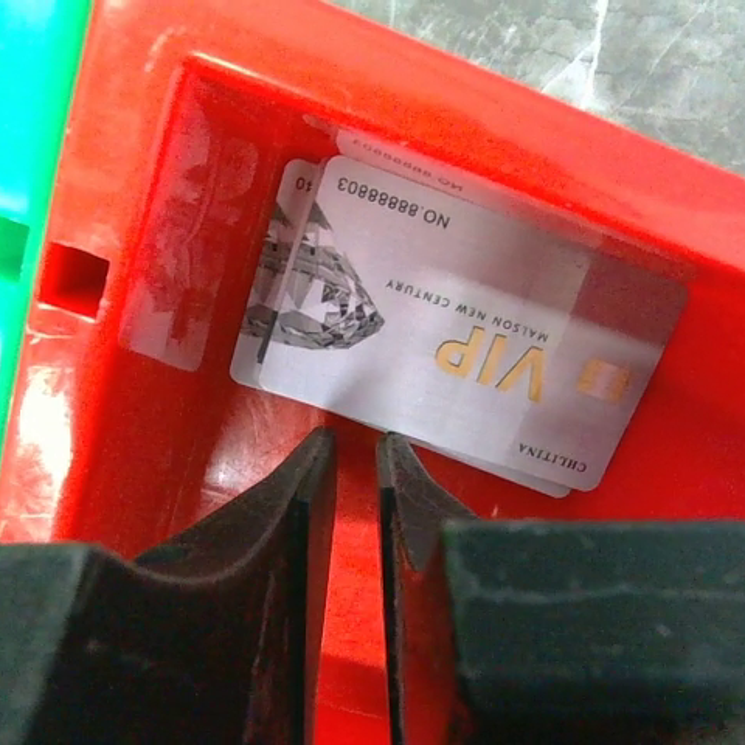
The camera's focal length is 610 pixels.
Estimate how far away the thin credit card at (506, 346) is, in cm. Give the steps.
Physical size ≈ 9.4 cm
Edges: (262, 256), (639, 395)
Size in pixels = √((639 − 262)² + (395 − 256)²) = 402 px
Distance = focal length × physical size / size in pixels = 610 × 9.4 / 402 = 14.3 cm
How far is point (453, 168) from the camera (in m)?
0.066
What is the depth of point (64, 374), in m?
0.069
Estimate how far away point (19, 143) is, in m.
0.063
